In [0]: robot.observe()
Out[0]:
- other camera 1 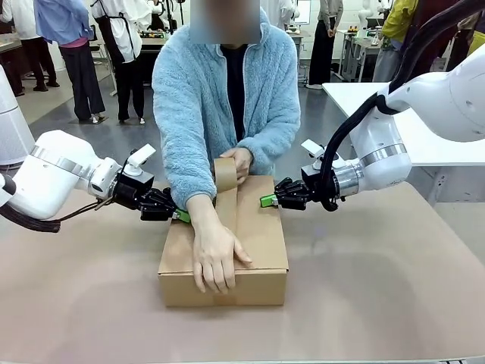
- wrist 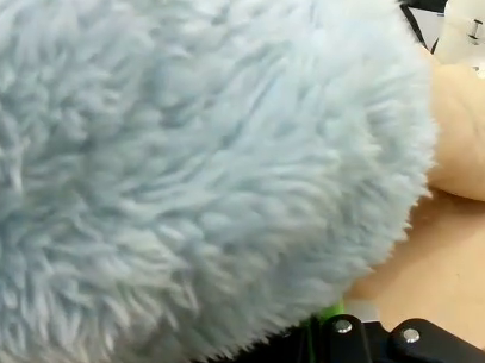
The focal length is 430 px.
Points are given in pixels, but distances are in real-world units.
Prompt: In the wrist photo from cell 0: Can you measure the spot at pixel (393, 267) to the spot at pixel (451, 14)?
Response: Roughly 61.9 cm

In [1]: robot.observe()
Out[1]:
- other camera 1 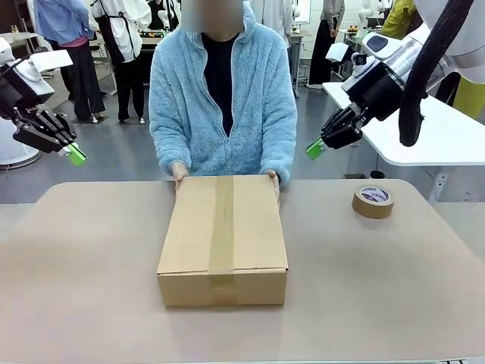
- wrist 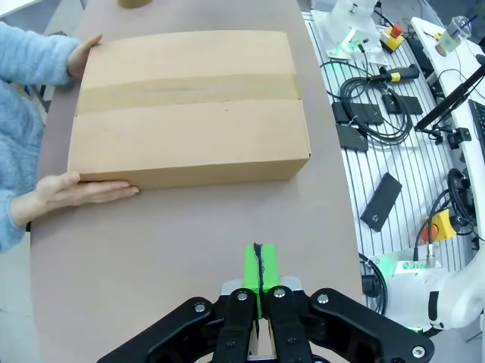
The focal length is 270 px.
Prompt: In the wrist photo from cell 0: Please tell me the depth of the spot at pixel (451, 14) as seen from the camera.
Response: Roughly 62.5 cm

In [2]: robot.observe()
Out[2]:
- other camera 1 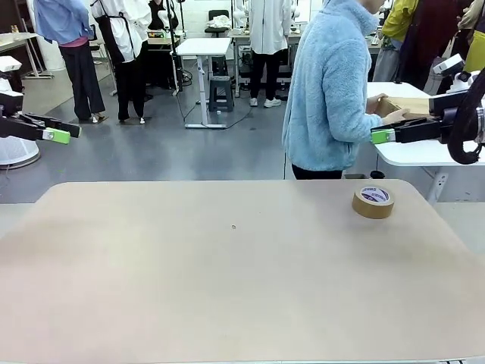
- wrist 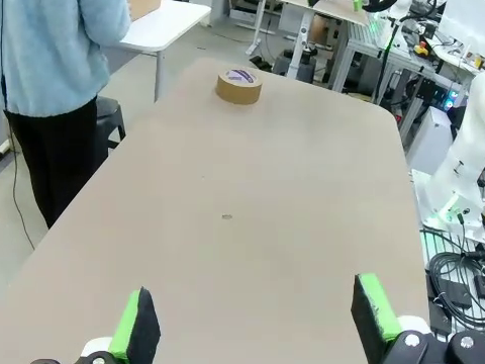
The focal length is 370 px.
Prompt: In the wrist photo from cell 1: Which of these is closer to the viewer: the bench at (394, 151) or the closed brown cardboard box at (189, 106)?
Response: The closed brown cardboard box

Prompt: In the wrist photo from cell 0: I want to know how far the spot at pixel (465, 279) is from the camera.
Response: Roughly 16.6 cm

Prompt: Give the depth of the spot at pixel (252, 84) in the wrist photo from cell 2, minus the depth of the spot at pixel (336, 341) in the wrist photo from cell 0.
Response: 75.5 cm

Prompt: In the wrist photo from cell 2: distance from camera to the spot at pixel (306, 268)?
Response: Roughly 53.2 cm

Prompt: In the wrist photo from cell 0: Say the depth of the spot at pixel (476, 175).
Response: Roughly 17.8 cm

